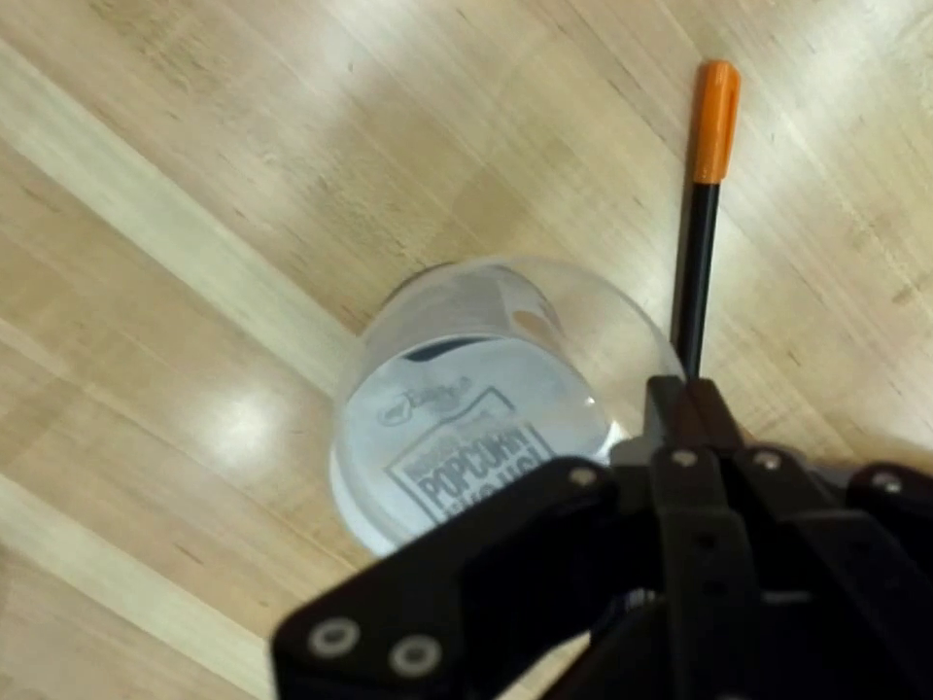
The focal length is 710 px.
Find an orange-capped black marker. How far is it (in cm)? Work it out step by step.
Location: (719, 100)
Edge pixels: (680, 361), (724, 61)
Size in the image = √((724 − 680)² + (361 − 61)²) = 303 px
Physical size ≈ 10.9 cm
Depth = focal length × physical size / size in the image = 710 × 10.9 / 303 = 25.5 cm
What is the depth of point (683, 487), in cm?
11.7
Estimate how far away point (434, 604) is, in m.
0.09
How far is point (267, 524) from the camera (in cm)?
29.0
